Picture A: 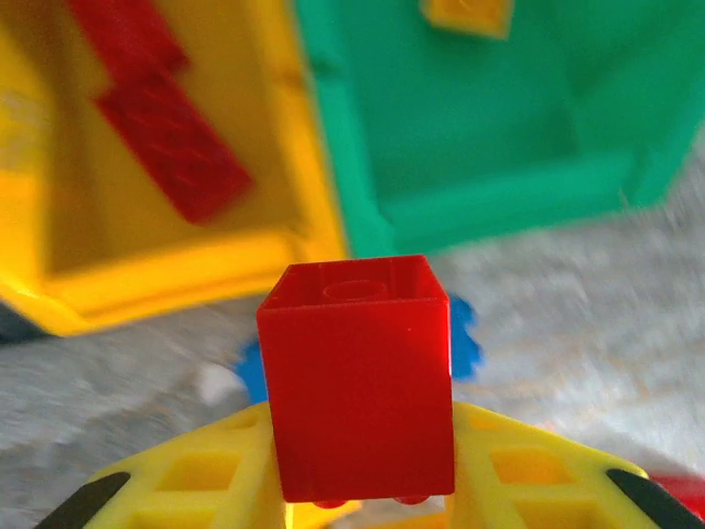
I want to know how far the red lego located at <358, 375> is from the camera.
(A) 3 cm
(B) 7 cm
(B)
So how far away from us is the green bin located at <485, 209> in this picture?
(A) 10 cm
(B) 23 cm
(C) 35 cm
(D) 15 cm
(D)
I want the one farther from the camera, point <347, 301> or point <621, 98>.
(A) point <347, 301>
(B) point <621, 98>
(B)
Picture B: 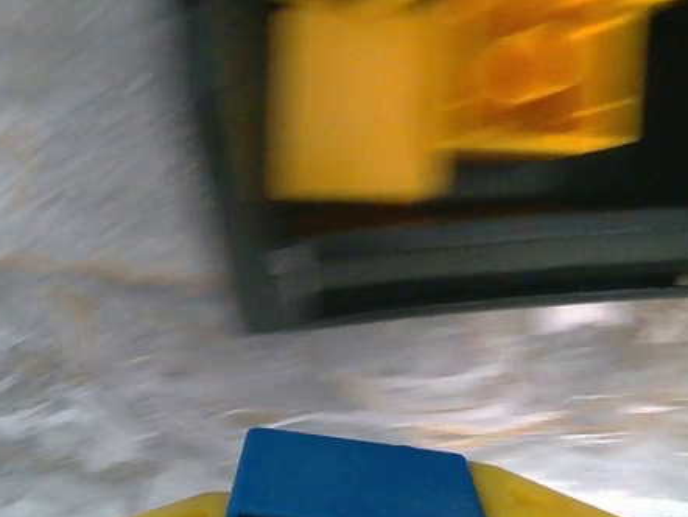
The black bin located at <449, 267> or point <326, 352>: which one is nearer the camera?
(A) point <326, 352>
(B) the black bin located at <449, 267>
(B)
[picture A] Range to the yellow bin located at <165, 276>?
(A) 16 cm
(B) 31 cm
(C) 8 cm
(A)
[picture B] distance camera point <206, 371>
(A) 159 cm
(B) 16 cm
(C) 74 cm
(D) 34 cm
(B)
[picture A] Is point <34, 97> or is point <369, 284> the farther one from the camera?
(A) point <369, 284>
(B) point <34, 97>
(B)
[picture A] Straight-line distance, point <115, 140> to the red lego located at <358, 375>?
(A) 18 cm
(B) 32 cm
(A)
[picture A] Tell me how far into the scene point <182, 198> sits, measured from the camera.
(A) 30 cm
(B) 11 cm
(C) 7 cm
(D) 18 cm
(D)
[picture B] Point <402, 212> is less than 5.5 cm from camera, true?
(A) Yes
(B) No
(B)
